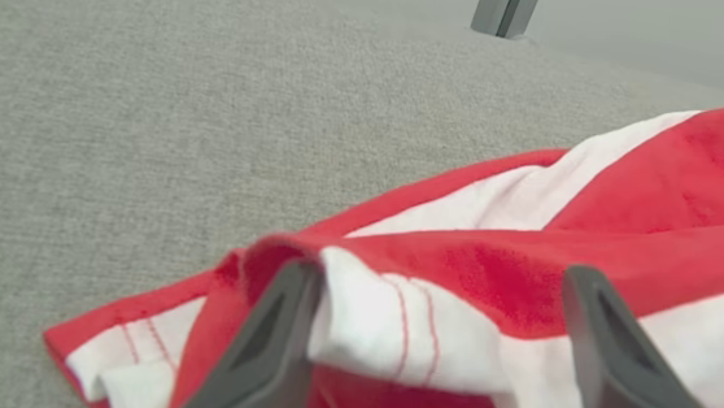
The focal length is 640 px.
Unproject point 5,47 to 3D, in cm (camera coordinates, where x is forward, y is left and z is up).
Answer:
(22.9, 11.5, 5.1)

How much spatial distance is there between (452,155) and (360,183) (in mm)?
41

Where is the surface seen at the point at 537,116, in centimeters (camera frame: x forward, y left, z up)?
(26.4, -7.5, 3.7)

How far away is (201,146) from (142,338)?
8.2cm

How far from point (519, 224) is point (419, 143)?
0.060 metres

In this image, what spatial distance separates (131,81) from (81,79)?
0.015m

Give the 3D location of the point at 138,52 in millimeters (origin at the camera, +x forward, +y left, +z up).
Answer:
(243, 78, 53)

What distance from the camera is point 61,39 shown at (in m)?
0.239

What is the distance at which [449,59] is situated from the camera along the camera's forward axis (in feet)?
0.962

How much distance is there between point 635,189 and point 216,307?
5.42 inches

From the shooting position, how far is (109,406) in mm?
120

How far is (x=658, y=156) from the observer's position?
21.5cm

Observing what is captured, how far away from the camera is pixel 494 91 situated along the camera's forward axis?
0.275 meters

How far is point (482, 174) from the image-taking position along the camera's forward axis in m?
0.199

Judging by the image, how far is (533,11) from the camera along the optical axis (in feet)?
2.136

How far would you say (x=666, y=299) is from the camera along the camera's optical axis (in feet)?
0.420

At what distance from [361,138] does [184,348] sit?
111 millimetres

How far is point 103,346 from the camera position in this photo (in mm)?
135
